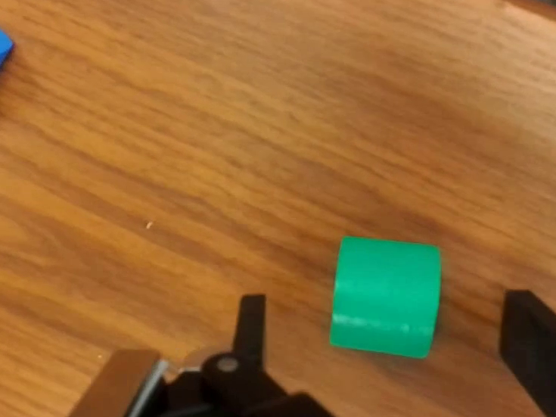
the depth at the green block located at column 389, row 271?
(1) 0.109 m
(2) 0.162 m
2
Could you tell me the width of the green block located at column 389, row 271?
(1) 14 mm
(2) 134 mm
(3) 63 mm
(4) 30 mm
4
